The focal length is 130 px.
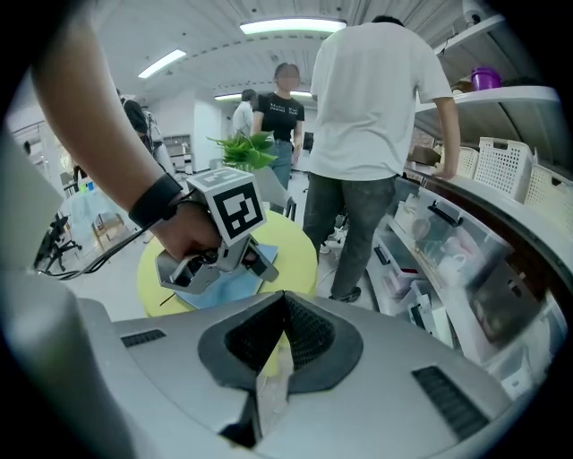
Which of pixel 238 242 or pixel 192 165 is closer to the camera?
pixel 238 242

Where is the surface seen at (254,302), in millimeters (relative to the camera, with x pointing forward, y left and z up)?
(84, 22, -52)

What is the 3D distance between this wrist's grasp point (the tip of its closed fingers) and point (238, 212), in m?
0.093

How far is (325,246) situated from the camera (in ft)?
4.852

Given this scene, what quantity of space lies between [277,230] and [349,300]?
783 mm

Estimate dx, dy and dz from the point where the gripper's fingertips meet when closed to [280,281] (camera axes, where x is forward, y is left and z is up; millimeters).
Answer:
(180, 8, -67)

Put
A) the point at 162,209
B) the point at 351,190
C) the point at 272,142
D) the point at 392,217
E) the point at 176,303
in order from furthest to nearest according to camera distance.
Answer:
the point at 392,217 → the point at 351,190 → the point at 272,142 → the point at 176,303 → the point at 162,209

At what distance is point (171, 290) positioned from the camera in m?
0.216

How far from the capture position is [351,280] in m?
0.729

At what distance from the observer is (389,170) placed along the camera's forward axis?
424 mm

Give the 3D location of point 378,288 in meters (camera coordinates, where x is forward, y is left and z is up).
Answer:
(0.846, -0.680, -0.459)

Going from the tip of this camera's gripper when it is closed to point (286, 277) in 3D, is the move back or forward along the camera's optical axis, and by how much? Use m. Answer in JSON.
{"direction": "forward", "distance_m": 0.191}

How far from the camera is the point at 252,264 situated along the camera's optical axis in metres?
0.205

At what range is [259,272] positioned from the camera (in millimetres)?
206

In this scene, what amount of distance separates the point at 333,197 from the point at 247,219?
1.814 feet

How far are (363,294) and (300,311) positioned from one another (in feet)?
3.686

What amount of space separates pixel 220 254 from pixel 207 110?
17.632 feet

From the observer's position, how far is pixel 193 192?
0.128 m

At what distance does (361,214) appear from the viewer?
21.52 inches

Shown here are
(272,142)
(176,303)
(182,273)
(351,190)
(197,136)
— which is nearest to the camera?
(182,273)

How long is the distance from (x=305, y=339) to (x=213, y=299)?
0.716 ft

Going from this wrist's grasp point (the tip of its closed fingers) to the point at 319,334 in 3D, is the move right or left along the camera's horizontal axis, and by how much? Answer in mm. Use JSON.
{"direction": "right", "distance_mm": 25}

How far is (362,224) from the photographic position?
0.568 m

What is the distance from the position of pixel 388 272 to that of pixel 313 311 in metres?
1.121

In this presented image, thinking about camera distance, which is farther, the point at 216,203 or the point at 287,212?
the point at 287,212

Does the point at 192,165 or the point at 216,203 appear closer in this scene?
the point at 216,203

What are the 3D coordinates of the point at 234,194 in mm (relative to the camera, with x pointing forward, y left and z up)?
(138, 57, 34)
